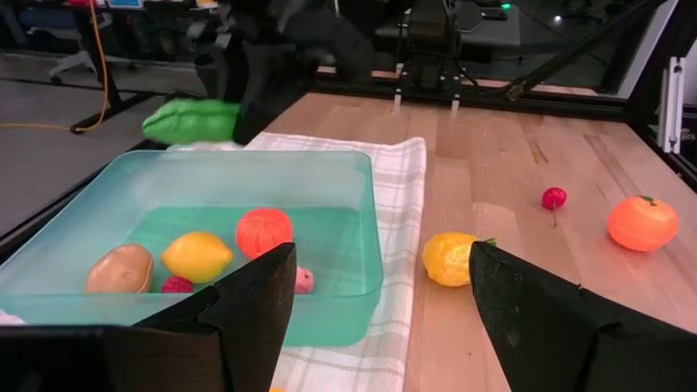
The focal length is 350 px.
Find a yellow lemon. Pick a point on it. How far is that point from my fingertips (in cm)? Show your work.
Where the fingertips would meet: pixel (384, 261), depth ~ 11.0 cm
Yellow lemon: pixel (197, 256), depth ~ 28.2 cm
Ahead = object depth - fingertip depth = 28.2 - 11.0 = 17.2 cm
Right of the fingertips ~ -13.4 cm
Down from the fingertips ~ 2.7 cm
Total distance = sqrt(ahead**2 + right**2 + down**2) = sqrt(17.2**2 + (-13.4)**2 + 2.7**2) = 22.0 cm
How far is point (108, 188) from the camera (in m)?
0.332
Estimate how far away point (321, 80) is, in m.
0.709
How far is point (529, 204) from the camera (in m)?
0.412
